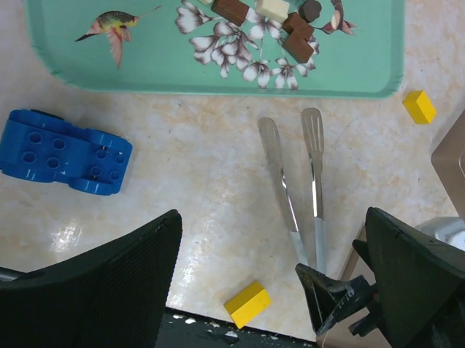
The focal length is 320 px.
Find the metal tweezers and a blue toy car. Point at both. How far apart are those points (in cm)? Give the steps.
Metal tweezers: pixel (314, 182), depth: about 43.2 cm
Blue toy car: pixel (61, 152), depth: about 25.6 cm
Gap across the image: about 23.2 cm
Depth gap = 43.2 - 25.6 = 17.6 cm
Straight-line distance = sqrt(gap across the image^2 + depth gap^2) = sqrt(23.2^2 + 17.6^2) = 29.1 cm
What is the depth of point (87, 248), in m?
0.31
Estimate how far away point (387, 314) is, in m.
0.12
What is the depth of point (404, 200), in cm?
52.6
